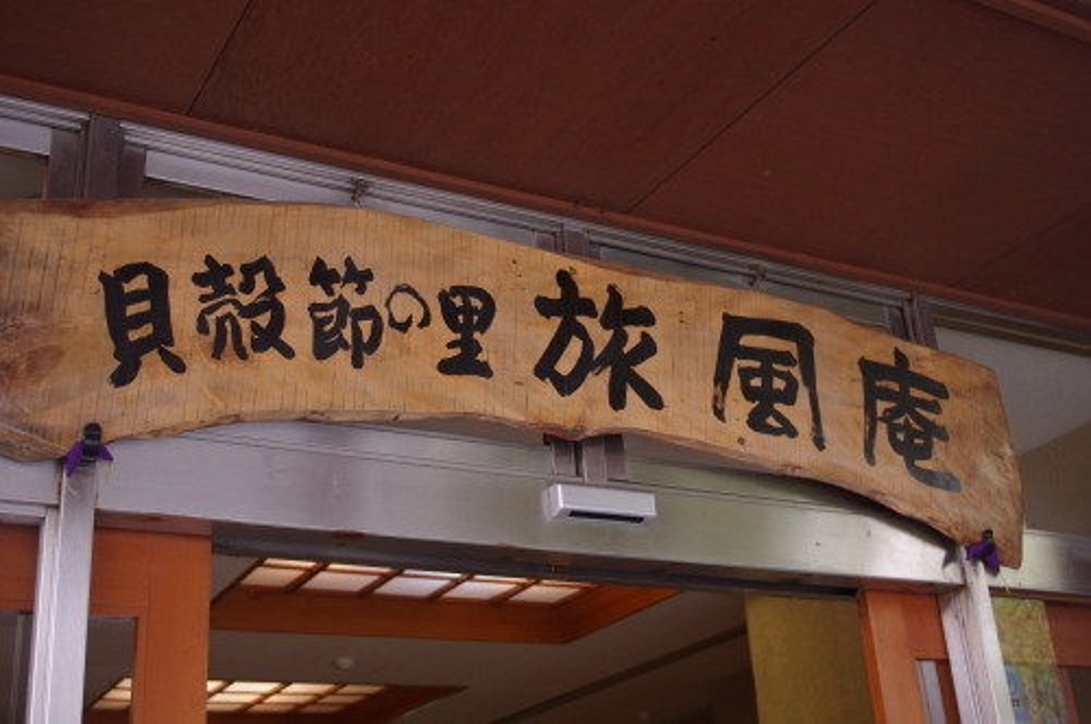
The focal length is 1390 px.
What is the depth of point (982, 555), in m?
3.108
